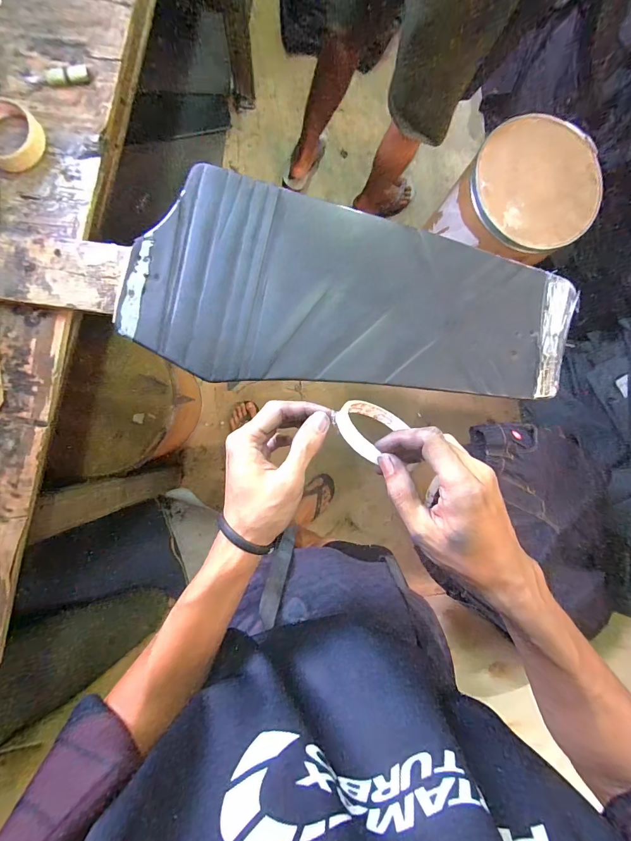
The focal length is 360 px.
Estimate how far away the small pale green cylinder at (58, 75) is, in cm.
49.9
